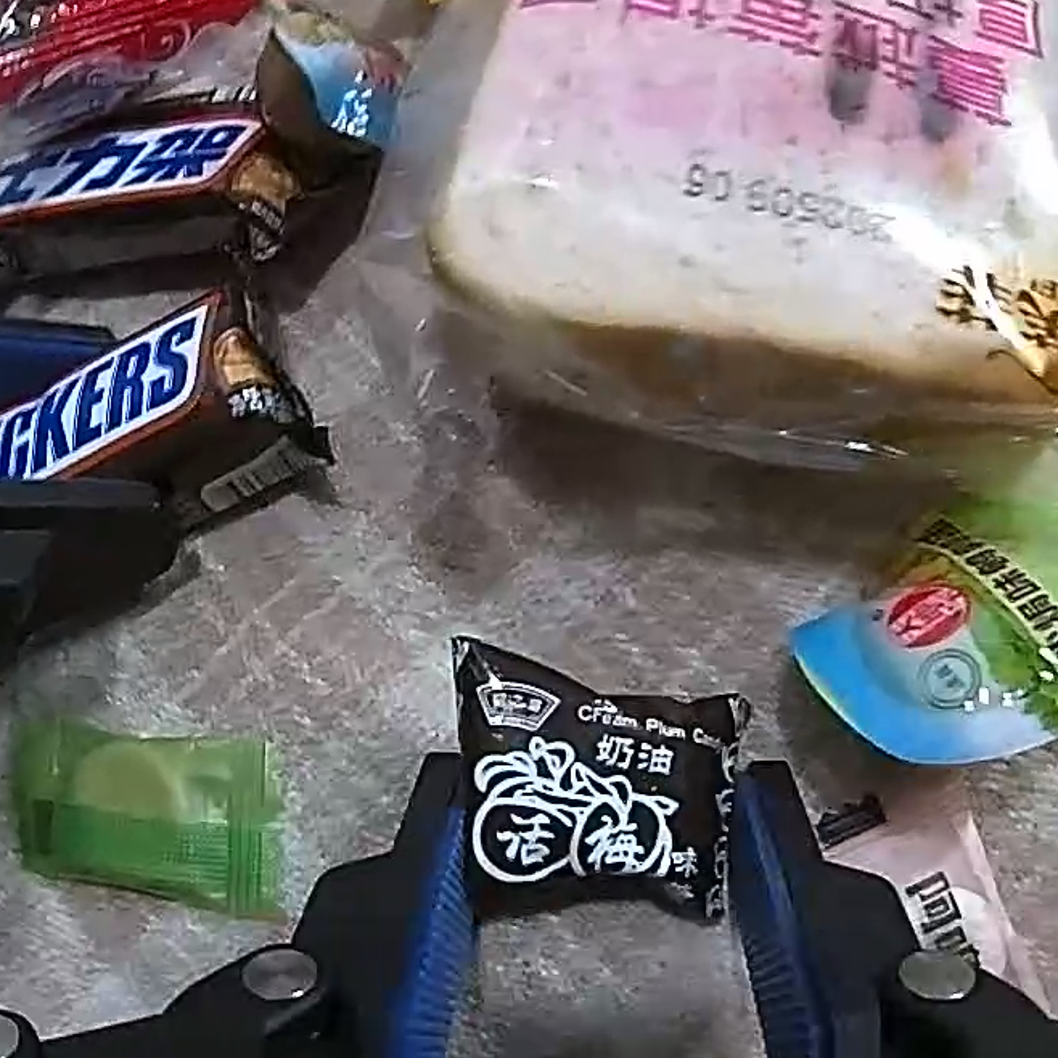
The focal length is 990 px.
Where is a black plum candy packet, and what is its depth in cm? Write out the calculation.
Pixel: (594, 814)
Opposite edges: (466, 775), (732, 786)
Apparent size = √((732 - 466)² + (786 - 775)²) = 266 px
True size ≈ 3.1 cm
Depth = focal length × true size / apparent size = 990 × 3.1 / 266 = 11.5 cm
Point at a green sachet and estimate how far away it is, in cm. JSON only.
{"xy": [143, 814], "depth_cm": 12.7}
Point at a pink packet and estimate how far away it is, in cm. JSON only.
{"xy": [944, 880], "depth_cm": 11.8}
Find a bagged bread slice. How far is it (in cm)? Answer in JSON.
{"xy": [745, 134], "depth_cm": 10.9}
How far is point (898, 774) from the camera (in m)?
0.123
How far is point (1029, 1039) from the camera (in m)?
0.068
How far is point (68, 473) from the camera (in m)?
0.123
